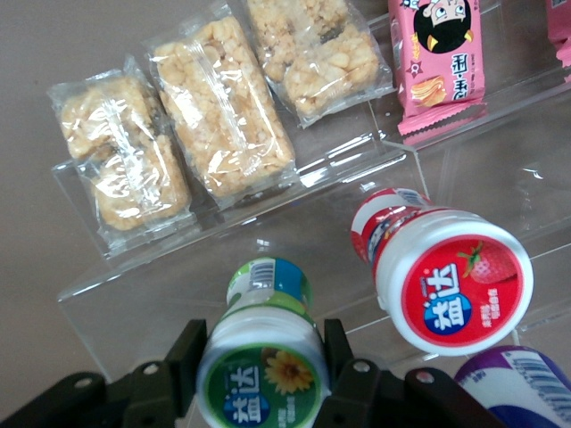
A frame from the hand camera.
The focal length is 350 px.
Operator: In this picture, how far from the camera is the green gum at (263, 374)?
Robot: 5.1 inches
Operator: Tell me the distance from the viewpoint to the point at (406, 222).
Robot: 5.5 inches
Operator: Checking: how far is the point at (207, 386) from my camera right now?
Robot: 5.1 inches
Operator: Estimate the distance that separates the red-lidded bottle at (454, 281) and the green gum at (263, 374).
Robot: 3.1 inches
